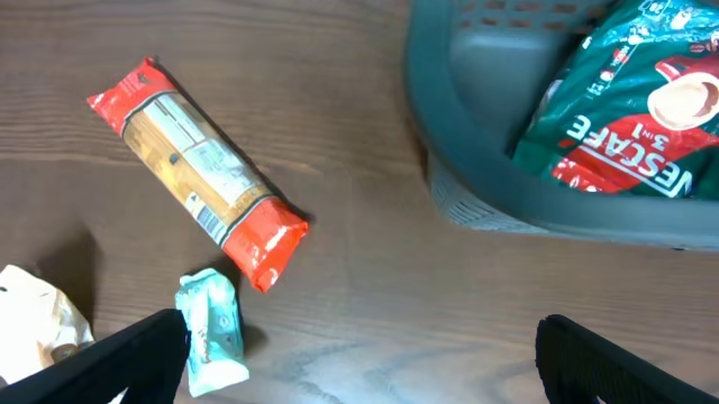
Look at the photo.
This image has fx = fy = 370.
What's the z-distance of the teal pack at (620, 138) from the camera (centimeters)? Reply in plain English.
The depth of the teal pack at (620, 138) is 32.6 cm.
What does the red-ended packet measure across (centimeters)? Reply in plain English.
In reality, the red-ended packet is 8.1 cm wide.
what is distance between the red-ended packet at (243, 214) and the teal pack at (620, 138)
Give it in centimeters. Reply in plain English.
The red-ended packet at (243, 214) and the teal pack at (620, 138) sit about 36.6 cm from each other.
